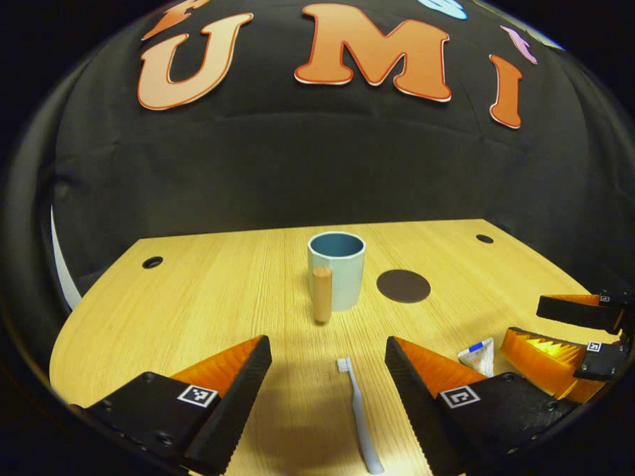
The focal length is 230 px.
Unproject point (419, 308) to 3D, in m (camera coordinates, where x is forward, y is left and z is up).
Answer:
(0.302, -0.154, -0.120)

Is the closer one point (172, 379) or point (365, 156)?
point (172, 379)

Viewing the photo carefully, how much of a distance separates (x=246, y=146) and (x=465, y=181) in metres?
0.627

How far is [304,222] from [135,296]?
0.466 metres

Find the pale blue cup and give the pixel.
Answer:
(336,269)

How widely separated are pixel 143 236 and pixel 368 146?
74.8 centimetres

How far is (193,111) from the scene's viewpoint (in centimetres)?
40.8

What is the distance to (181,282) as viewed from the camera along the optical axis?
38.2 cm

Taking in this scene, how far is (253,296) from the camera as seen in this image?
35.1cm

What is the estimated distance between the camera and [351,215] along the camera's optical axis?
606mm

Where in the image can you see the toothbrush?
(358, 416)

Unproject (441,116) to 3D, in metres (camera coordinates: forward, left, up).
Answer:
(0.453, -0.324, 0.373)

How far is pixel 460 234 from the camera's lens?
545 millimetres

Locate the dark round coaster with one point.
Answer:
(403, 286)

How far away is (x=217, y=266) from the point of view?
0.438 metres

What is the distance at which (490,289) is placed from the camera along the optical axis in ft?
1.049

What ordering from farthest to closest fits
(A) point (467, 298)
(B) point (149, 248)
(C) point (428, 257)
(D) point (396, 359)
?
(B) point (149, 248) > (C) point (428, 257) > (A) point (467, 298) > (D) point (396, 359)

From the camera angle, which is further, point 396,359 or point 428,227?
point 428,227

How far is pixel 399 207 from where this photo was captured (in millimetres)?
602

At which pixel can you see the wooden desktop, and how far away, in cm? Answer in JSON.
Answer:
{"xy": [211, 296], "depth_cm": 34.7}

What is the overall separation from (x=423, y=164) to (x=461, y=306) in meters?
0.426
